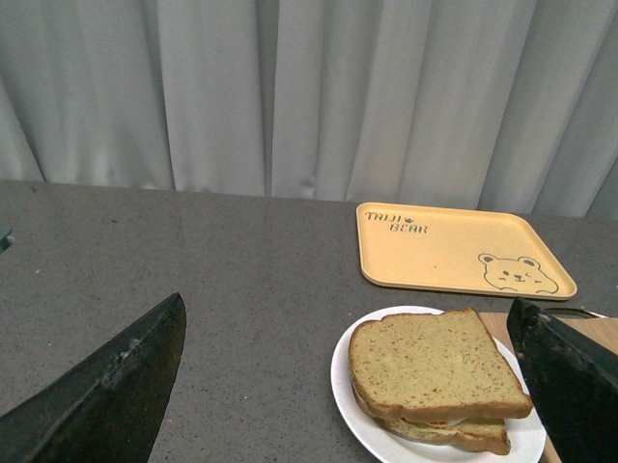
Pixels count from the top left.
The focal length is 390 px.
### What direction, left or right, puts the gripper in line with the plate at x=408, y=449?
right

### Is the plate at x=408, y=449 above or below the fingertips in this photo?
below

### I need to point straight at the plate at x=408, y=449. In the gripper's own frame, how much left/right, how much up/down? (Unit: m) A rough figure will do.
0.08 m to the right and 0.27 m down

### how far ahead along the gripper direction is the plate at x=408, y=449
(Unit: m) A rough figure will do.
~0.12 m

